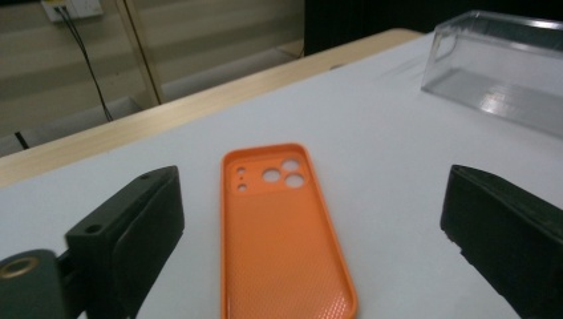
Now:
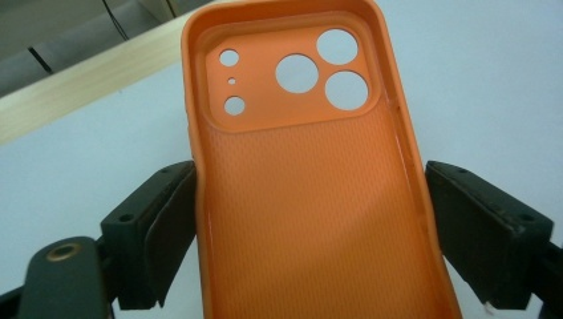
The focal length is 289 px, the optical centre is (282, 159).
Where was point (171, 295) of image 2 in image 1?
hidden
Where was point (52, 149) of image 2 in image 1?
[39, 194]
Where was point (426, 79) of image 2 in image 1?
[349, 147]
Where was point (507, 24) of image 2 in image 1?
[407, 114]
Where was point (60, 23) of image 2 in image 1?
[54, 112]
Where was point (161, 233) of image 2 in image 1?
on the gripper
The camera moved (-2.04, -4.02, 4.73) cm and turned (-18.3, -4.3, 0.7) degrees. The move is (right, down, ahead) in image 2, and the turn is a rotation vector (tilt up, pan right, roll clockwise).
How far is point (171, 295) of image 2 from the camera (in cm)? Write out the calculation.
Match in image 1: hidden, so can't triangulate
Depth by eye ≈ 14.8 cm
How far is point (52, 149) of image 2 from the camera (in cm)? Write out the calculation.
Match in image 1: (39, 194)
Lens distortion: small
Corrected for the turn = (39, 194) rotated by (18.3, 4.3, -0.7) degrees = (71, 104)
Shift in y = 104 - 149 = -45 px
Pixels from centre = 104 - 159 = -55 px
Depth = (focal length × move down - pixels from centre × move ahead) / shift = (289 × (-4.02) - (-55) × 4.73) / (-45) = (-1161.78 - (-260.15)) / (-45) = -901.63 / (-45) = 20.0 cm
